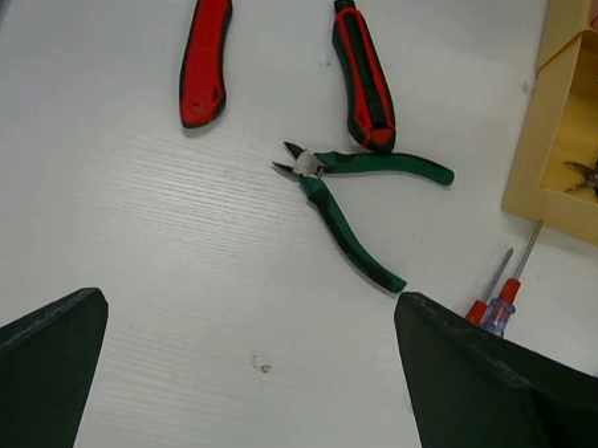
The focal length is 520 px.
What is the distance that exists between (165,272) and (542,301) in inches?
12.54

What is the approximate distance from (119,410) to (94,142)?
218 mm

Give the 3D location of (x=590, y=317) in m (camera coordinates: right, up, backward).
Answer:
(0.249, -0.080, -0.451)

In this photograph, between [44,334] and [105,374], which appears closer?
[44,334]

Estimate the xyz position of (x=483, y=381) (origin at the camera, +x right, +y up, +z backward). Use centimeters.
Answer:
(3.3, -2.8, -9.3)

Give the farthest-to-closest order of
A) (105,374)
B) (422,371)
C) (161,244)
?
(161,244), (105,374), (422,371)

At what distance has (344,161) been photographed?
1.442ft

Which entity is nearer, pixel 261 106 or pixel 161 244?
pixel 161 244

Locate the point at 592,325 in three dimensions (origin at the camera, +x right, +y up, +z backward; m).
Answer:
(0.249, -0.087, -0.450)

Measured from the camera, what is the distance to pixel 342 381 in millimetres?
409

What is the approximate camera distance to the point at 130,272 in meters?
0.406

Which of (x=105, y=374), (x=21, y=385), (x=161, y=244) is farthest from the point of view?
(x=161, y=244)

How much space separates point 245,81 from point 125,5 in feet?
0.428

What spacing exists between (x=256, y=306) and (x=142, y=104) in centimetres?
20.0

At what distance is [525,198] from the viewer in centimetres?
43.0

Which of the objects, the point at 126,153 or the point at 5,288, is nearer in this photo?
the point at 5,288

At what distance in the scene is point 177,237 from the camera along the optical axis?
41.8cm

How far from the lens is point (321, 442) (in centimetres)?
39.5

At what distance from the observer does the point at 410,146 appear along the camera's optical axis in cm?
46.8

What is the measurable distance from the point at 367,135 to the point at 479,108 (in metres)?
0.124

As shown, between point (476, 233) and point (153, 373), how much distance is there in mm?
293

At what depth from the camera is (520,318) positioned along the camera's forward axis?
0.442m

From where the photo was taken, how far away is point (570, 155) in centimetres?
48.8
